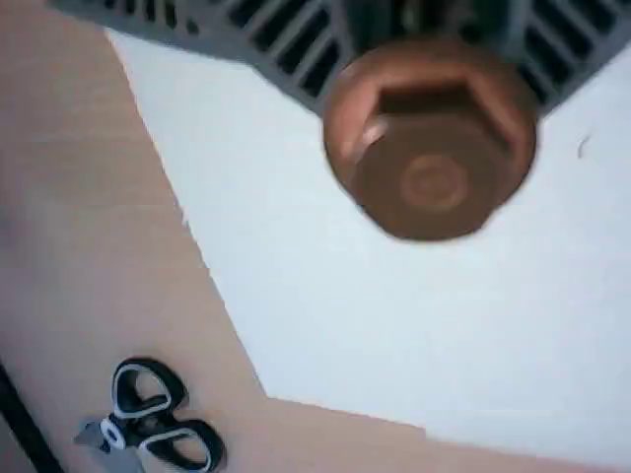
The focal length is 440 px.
What depth would a depth sensor at the camera report for the spot at (94, 403)? Roughly is fine.
21 cm
